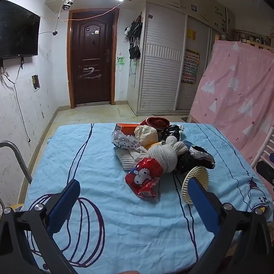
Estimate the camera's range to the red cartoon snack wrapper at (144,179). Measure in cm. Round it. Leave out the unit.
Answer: 20
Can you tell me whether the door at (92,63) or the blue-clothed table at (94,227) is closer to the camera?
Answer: blue-clothed table
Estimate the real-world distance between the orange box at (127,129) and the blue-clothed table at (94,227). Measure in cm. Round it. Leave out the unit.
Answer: 21
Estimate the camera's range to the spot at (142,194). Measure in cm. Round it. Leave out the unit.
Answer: 20
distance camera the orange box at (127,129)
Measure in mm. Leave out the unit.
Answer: 295
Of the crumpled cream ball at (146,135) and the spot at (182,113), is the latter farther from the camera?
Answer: Yes
